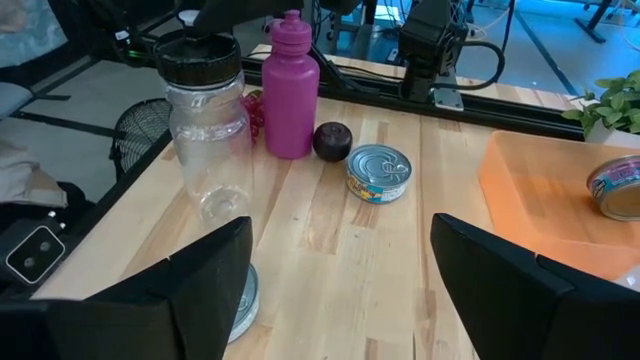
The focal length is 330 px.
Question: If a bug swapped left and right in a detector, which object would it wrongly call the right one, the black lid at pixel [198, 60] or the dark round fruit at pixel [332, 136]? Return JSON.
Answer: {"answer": "the black lid"}

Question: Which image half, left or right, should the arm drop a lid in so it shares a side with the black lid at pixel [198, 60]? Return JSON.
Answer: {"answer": "left"}

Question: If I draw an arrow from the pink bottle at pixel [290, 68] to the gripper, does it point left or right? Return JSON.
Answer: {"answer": "right"}

